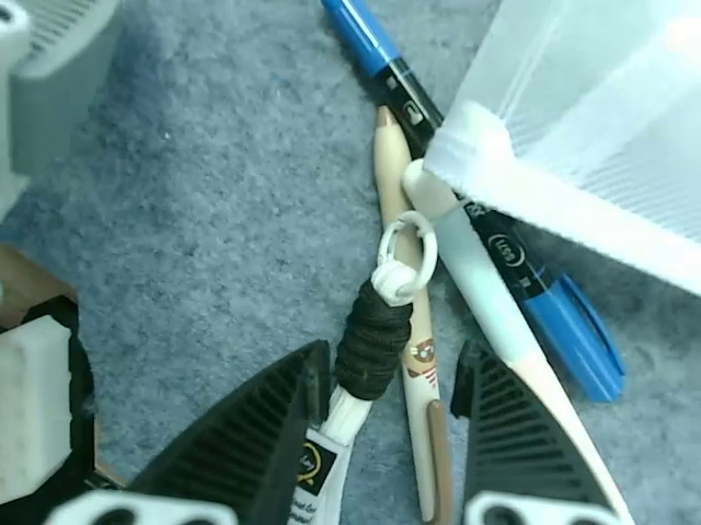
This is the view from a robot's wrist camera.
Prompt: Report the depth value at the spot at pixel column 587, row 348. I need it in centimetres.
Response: Estimated at 14.2 cm.

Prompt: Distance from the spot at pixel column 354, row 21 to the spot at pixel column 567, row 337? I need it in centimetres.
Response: I'd say 10.7 cm.

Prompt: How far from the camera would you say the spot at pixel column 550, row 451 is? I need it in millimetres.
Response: It's 88 mm away.

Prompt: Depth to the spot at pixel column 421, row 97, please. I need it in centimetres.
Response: It's 13.5 cm away.

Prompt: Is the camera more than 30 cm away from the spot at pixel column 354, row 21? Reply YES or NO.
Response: NO.

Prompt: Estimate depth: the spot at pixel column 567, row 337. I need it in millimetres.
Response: About 142 mm from the camera.

